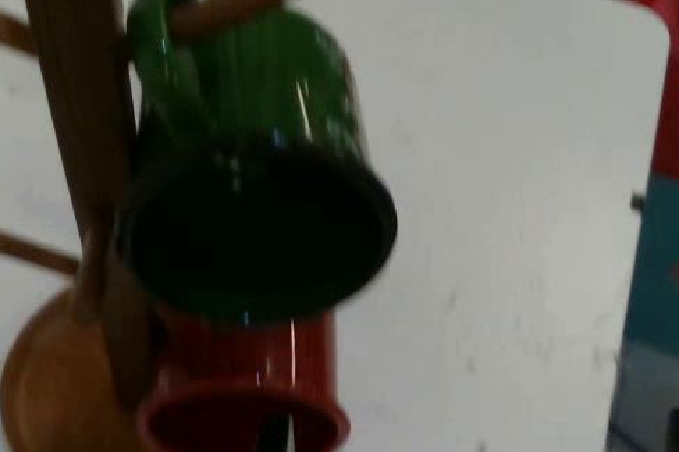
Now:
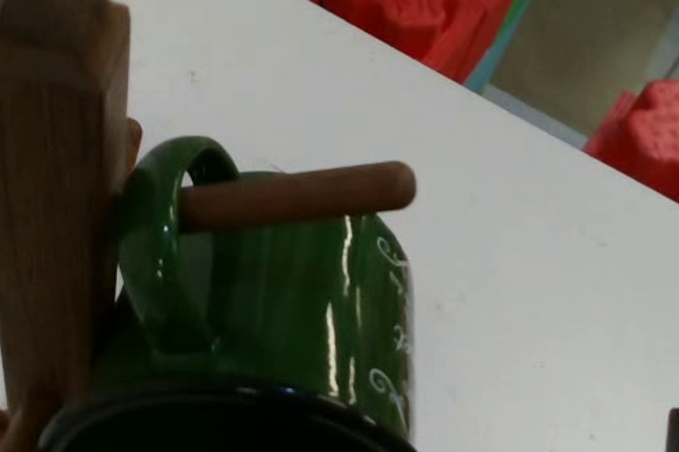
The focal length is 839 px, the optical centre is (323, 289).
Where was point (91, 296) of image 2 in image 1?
[123, 112]
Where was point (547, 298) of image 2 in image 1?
[500, 103]
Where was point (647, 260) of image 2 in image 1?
[584, 50]
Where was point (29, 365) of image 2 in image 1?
[90, 186]
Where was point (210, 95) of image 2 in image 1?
out of view
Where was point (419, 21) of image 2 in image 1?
out of view
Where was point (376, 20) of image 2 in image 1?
out of view
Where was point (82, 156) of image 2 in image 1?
out of view
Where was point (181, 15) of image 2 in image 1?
out of view
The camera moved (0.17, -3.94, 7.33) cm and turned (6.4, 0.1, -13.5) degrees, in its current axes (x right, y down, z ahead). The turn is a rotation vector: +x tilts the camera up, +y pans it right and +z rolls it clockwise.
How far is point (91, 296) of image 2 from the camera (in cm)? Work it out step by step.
Match in image 1: (123, 112)
Lens distortion: small
Corrected for the turn = (123, 112) rotated by (-6.4, -0.1, 13.5) degrees = (161, 166)
Shift in y = 166 - 296 = -130 px
Pixels from centre = 166 - 289 = -123 px
Depth = (focal length * move down - pixels from centre * move ahead) / shift = (839 * (-3.94) - (-123) * 7.33) / (-130) = (-3305.66 - (-901.59)) / (-130) = -2404.07 / (-130) = 18.5 cm
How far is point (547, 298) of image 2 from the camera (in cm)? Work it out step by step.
Match in image 1: (500, 103)
Lens distortion: small
Corrected for the turn = (500, 103) rotated by (-6.4, -0.1, 13.5) degrees = (523, 244)
Shift in y = 244 - 298 = -54 px
Pixels from centre = 244 - 289 = -45 px
Depth = (focal length * move down - pixels from centre * move ahead) / shift = (839 * (-3.94) - (-45) * 7.33) / (-54) = (-3305.66 - (-329.85)) / (-54) = -2975.81 / (-54) = 55.1 cm
